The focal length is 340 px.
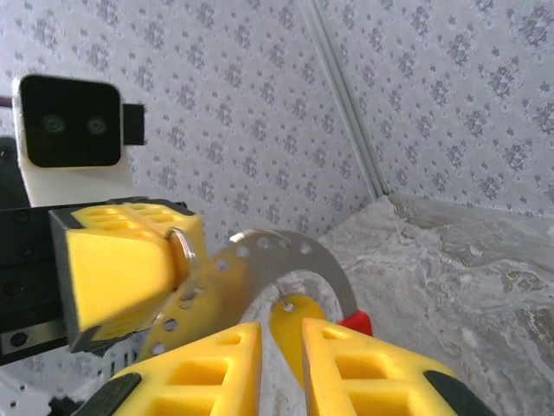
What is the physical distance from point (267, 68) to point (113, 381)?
78.8cm

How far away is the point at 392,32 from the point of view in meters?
0.65

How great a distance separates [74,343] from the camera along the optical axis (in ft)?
0.39

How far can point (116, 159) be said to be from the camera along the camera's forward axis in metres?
0.18

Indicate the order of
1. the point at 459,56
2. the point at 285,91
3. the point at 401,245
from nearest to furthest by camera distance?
the point at 459,56
the point at 401,245
the point at 285,91

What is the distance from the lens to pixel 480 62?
535 millimetres

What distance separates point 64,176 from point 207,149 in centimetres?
59.1

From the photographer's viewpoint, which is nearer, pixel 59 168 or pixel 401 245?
pixel 59 168

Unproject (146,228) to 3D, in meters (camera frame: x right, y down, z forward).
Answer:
(-0.047, 0.007, 0.122)

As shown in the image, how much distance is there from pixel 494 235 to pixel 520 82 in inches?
9.53

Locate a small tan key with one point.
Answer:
[292,323]

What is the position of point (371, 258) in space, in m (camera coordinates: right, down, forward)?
(0.182, 0.098, 0.658)

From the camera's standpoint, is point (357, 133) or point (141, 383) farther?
point (357, 133)

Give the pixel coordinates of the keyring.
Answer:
[260,255]

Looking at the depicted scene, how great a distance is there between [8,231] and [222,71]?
0.66 meters

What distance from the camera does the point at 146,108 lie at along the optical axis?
681 mm

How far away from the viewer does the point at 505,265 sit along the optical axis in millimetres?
498

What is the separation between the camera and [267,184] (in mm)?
811

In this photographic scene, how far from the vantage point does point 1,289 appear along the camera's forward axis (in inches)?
5.55
